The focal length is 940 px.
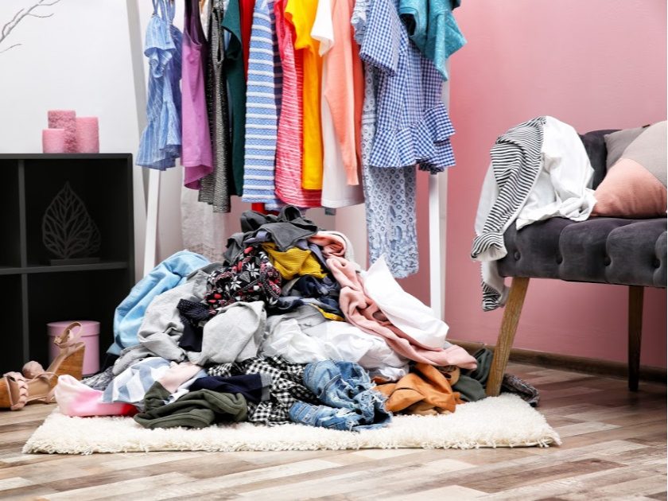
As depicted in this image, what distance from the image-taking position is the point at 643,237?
2.22 m

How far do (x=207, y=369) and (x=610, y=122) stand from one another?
158 centimetres

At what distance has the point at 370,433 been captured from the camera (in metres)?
2.12

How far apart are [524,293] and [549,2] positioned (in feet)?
4.06

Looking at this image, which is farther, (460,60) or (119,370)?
(460,60)

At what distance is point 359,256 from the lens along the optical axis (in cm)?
349

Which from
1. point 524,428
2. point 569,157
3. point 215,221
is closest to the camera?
point 524,428

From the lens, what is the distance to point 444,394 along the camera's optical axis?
2.44m

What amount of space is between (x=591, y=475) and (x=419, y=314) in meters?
0.81

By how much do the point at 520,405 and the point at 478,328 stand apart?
3.74ft

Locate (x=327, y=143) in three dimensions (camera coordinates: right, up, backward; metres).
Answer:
(-0.02, 0.34, -3.03)

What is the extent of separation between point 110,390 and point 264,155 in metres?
0.97

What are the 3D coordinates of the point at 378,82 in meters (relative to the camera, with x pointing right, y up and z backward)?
(0.14, 0.54, -3.01)

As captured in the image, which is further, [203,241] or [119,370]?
[203,241]

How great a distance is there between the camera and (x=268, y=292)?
8.17ft

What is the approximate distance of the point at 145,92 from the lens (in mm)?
3703

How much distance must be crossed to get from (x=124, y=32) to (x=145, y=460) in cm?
219

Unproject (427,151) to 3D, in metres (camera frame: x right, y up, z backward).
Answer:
(0.30, 0.32, -3.03)

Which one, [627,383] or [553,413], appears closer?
[553,413]

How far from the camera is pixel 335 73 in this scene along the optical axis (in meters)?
2.97

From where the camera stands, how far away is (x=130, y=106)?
3.71m

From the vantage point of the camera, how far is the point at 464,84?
362cm

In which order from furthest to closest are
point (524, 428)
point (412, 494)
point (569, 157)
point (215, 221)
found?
point (215, 221)
point (569, 157)
point (524, 428)
point (412, 494)
